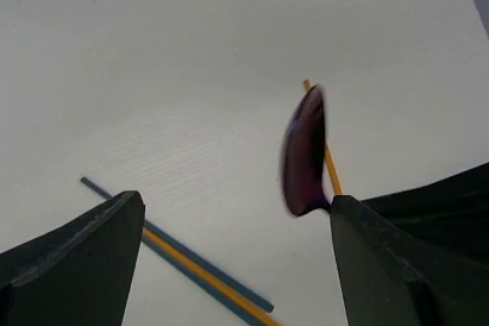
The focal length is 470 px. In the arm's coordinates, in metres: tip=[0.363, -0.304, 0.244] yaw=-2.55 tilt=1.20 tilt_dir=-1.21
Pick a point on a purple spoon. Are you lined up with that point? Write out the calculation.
Purple spoon: pixel (302, 155)
Going straight down, the gripper lands at: (93, 240)
Error right in the image ≈ 0.014 m
Error up in the image ≈ 0.014 m
Image right, in the arm's axes = (cos(yaw), sin(yaw)) = (cos(-2.55), sin(-2.55)) = (-0.830, -0.558)
Image up, in the arm's axes = (-sin(yaw), cos(yaw)) = (0.558, -0.830)
Move = error right * image right + error up * image up = 0.014 * (-0.830, -0.558) + 0.014 * (0.558, -0.830) = (-0.004, -0.019) m
Goal = tip + move = (0.363, -0.304) + (-0.004, -0.019) = (0.359, -0.323) m
Length of the move = sqrt((-0.004)^2 + (-0.019)^2) = 0.019 m
Lined up (within 0.02 m)? 0.019 < 0.02, so yes
